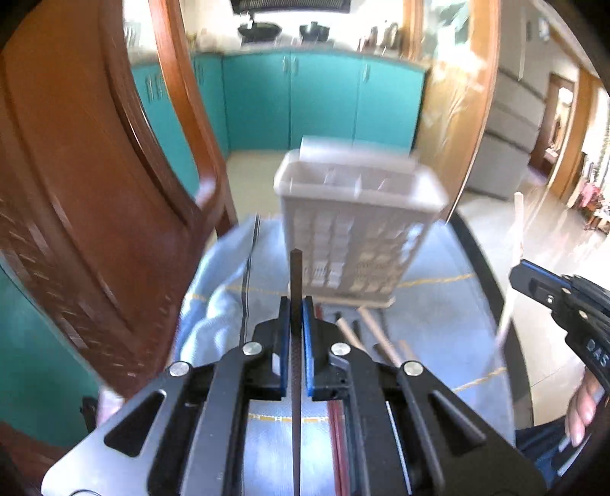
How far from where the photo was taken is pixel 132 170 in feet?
0.501

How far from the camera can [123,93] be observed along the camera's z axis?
0.399 ft

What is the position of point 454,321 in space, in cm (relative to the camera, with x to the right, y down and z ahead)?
(22.9, 10.7, 26.7)

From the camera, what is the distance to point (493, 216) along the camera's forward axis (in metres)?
1.218

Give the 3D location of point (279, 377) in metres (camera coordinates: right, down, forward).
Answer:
(-0.005, 0.043, 0.068)

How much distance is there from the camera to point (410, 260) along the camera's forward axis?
20.0cm

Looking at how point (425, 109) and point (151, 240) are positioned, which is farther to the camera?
point (425, 109)

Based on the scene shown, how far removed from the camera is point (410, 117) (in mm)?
1233

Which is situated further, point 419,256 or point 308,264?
point 419,256

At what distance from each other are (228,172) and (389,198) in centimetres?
143.1

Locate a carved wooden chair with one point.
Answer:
(76, 191)

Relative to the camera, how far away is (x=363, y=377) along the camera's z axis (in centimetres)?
6.2

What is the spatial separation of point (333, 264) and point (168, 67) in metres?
0.288

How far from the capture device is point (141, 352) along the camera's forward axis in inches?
5.68

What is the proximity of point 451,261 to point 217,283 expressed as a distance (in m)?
0.383

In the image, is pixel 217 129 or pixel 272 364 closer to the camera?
pixel 272 364

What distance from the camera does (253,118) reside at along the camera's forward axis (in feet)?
4.404

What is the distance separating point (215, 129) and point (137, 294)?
4.355ft
